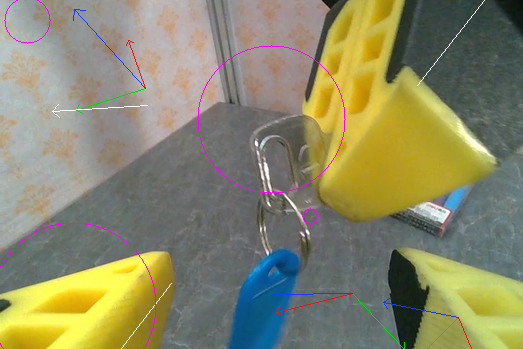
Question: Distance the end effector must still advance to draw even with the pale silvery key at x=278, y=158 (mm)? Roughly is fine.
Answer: 8 mm

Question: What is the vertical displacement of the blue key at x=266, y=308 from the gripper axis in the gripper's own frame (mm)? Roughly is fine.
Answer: 16 mm down

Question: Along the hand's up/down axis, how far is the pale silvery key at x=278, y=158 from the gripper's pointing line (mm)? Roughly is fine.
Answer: 29 mm up

